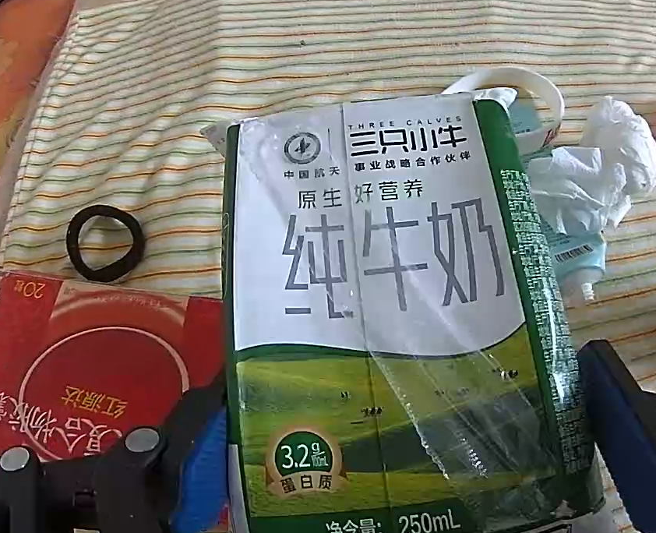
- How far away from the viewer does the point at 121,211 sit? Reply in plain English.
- The range from the camera to the point at 121,211 is 8.0 in.
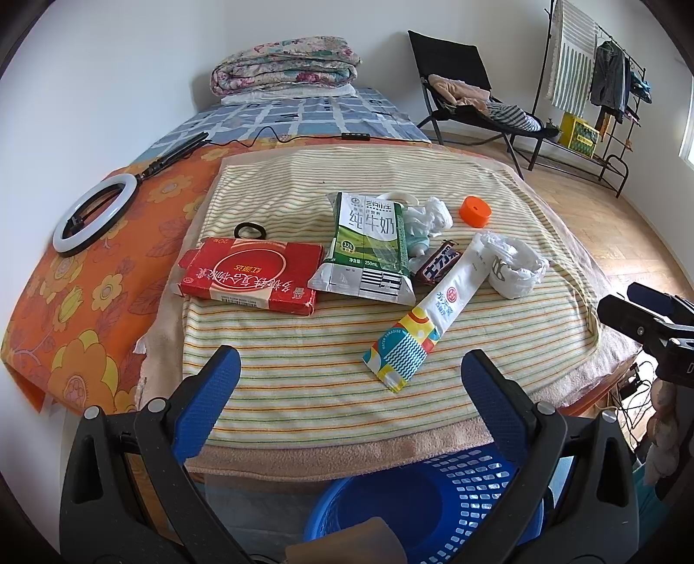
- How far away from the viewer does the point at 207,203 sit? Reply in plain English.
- The range from the camera to the point at 207,203 is 14.4 in.
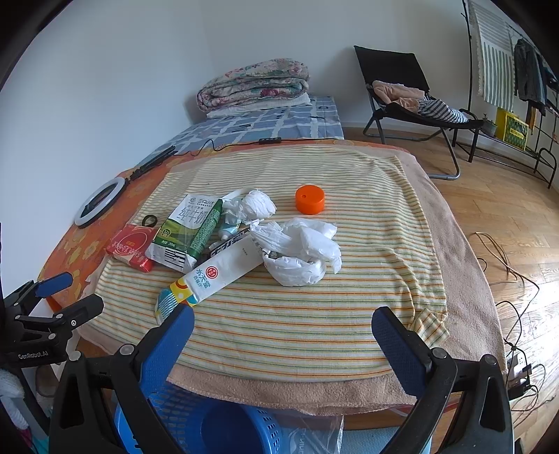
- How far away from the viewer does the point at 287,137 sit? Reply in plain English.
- The range from the camera to the point at 287,137 is 26.9 in.
